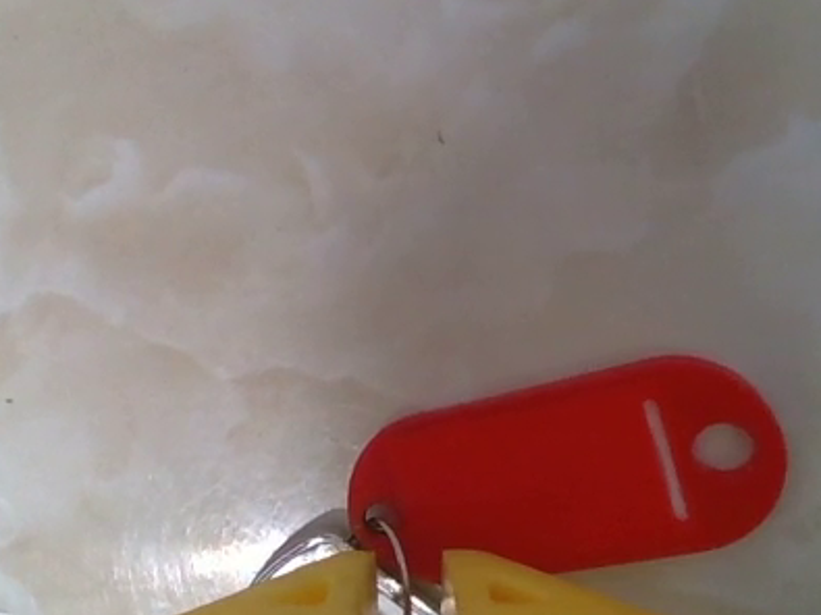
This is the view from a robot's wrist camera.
1. In this image, is the bright red oval plastic tag at (572, 470) narrower than 10 mm?
nope
2. Please tell me how long the bright red oval plastic tag at (572, 470) is. Report lengths in millimeters.
approximately 49 mm
3. How far back from the lens is the bright red oval plastic tag at (572, 470), in millimeters?
approximately 89 mm
